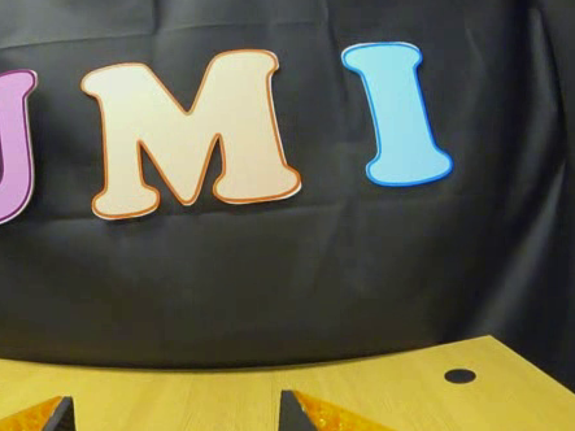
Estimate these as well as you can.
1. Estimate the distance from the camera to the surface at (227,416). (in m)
0.56
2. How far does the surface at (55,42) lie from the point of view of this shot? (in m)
0.64
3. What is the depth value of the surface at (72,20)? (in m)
0.65
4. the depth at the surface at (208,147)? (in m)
0.68
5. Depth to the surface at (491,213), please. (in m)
0.76
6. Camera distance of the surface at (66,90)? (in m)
0.64
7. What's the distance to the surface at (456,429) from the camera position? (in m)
0.49
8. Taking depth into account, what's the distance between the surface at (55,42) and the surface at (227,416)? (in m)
0.81
